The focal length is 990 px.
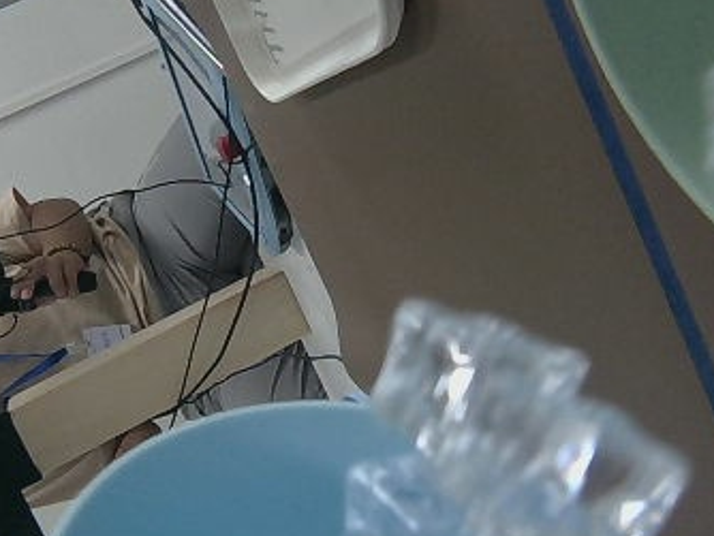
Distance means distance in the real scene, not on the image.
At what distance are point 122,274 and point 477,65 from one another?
1.38 meters

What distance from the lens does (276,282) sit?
128.5 cm

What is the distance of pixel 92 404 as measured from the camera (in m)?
1.23

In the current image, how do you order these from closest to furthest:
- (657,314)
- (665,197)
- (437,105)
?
1. (665,197)
2. (657,314)
3. (437,105)

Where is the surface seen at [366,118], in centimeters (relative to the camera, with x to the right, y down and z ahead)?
(0.4, -7.1, 47.5)

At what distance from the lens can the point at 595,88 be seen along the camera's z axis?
0.30 meters

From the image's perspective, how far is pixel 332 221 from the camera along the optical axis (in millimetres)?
606

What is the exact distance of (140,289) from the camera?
5.400 feet

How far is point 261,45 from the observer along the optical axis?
551 millimetres

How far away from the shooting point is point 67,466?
1607 millimetres

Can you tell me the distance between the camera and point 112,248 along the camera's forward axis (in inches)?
65.83

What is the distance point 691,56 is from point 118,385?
112.9 cm

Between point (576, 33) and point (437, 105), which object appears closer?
point (576, 33)

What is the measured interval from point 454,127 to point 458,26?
5.1 centimetres

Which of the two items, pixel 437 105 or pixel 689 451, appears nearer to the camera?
pixel 689 451

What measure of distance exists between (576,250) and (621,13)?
178 millimetres

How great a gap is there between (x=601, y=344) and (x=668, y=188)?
0.09 m

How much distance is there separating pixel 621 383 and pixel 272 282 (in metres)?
0.93

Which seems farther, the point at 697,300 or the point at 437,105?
the point at 437,105

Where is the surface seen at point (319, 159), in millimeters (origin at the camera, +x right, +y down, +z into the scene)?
(-22, -63, 573)

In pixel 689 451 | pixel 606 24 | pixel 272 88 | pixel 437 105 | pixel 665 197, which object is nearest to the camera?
pixel 606 24

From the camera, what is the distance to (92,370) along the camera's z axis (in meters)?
1.23

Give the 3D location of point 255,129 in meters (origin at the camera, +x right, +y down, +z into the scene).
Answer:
(-0.069, -0.094, 0.667)
